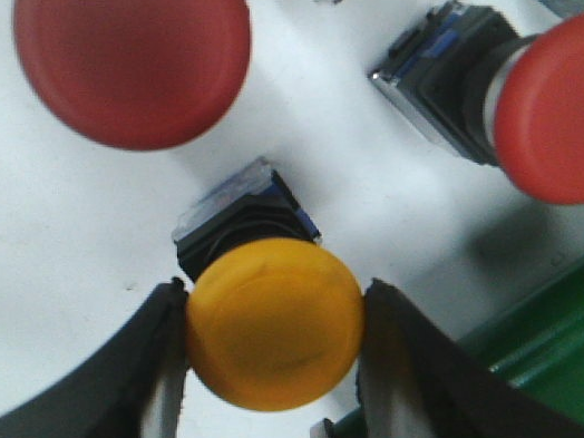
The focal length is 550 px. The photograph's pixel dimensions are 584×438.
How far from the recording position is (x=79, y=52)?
0.09 metres

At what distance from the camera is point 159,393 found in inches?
3.80

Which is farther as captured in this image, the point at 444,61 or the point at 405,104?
the point at 405,104

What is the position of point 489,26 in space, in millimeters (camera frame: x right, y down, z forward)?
(49, -48, 137)

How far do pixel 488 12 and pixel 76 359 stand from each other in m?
0.17

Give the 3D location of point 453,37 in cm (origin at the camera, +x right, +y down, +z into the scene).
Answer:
(4.2, -4.7, 14.2)

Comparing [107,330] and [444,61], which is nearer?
[444,61]

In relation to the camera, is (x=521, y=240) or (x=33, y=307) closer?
(x=33, y=307)

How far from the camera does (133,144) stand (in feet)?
0.30

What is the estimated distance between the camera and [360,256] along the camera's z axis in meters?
0.20

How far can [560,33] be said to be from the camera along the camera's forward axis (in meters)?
0.10

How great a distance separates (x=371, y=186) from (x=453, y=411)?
11.5 centimetres

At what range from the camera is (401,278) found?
201 millimetres

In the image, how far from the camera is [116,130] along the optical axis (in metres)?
0.09

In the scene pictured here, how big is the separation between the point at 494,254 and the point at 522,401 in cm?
13.3

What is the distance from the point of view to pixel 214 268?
4.52 inches

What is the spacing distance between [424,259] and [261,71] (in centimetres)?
8.9

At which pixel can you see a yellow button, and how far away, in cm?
(274, 322), 11.3 cm
